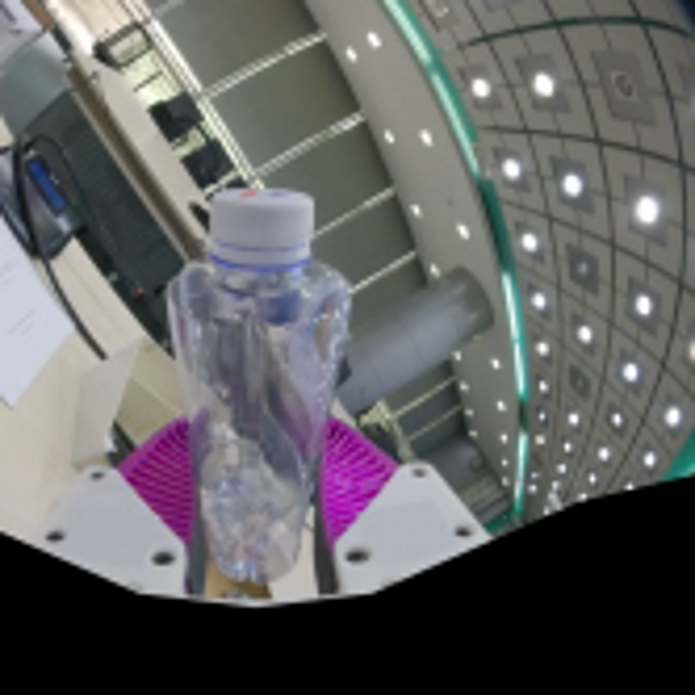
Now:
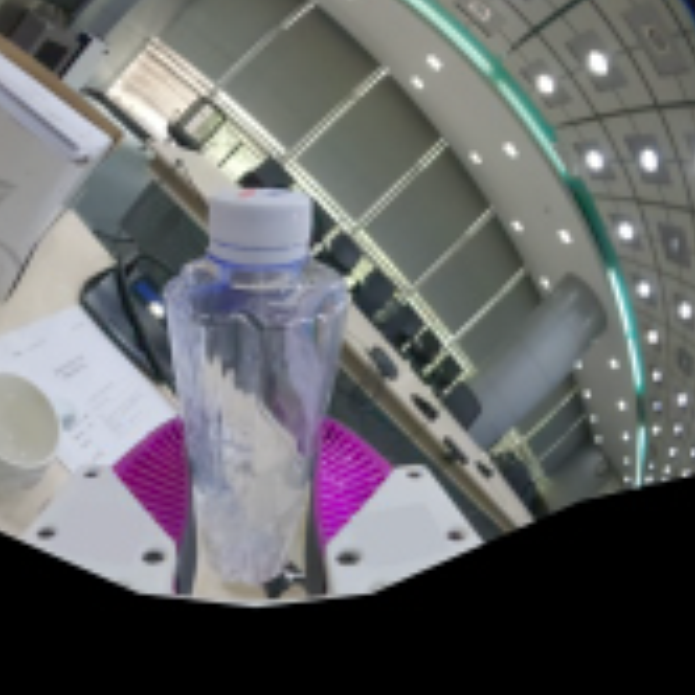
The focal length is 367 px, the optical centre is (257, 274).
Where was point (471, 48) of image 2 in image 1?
[415, 36]
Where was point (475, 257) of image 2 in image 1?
[366, 229]
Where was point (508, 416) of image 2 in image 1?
[379, 388]
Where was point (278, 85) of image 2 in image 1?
[213, 26]
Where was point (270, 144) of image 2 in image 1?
[188, 79]
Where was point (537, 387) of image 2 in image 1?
[410, 364]
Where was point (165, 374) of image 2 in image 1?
[42, 252]
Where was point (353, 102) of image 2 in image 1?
[281, 58]
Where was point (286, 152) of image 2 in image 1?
[202, 90]
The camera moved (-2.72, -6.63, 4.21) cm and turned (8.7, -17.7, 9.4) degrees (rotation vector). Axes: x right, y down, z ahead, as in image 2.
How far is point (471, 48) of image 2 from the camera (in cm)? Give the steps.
Match in image 1: (415, 36)
Lens distortion: too large to triangulate
Depth by eye ≈ 234.1 cm
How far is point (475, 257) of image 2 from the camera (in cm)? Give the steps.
Match in image 1: (366, 229)
Lens distortion: too large to triangulate
Depth by eye ≈ 518.9 cm
